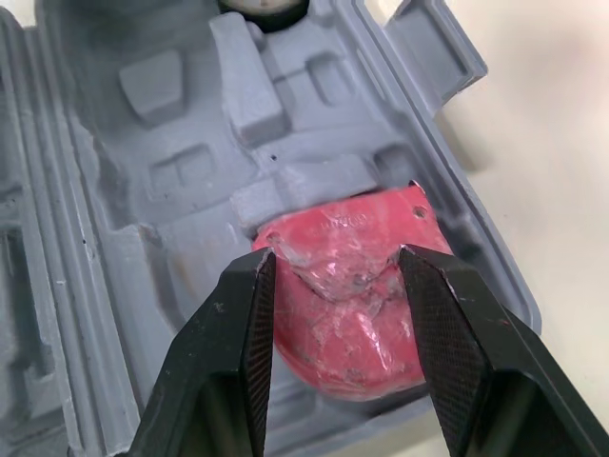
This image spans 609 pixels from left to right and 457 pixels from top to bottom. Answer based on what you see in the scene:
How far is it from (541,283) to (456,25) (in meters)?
0.085

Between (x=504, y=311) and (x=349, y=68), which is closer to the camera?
(x=504, y=311)

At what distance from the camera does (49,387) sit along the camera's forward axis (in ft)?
0.350

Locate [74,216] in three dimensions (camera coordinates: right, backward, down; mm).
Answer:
(-78, -121, -5)

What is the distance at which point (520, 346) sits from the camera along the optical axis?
0.062 metres

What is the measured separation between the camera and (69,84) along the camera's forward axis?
5.63 inches

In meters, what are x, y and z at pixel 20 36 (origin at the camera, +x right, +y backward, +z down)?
(-0.114, -0.144, -0.077)

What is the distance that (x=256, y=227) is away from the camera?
11.9 cm

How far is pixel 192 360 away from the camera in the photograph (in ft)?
0.205

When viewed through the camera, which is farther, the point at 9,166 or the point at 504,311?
the point at 9,166

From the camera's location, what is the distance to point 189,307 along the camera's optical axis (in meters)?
0.115

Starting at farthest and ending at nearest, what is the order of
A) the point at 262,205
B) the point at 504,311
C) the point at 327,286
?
the point at 262,205 → the point at 327,286 → the point at 504,311

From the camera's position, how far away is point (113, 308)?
0.111 meters

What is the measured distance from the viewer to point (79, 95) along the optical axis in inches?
5.62

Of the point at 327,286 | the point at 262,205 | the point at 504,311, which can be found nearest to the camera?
the point at 504,311

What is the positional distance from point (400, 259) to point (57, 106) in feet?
0.447

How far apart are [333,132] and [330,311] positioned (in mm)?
64

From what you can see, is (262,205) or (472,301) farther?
(262,205)

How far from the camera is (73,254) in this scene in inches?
4.55

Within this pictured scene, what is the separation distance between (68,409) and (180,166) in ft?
0.268

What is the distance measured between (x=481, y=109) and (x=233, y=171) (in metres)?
0.093

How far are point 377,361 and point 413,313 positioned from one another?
1.5cm

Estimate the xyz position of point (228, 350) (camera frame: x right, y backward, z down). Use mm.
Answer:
(-14, -63, 21)
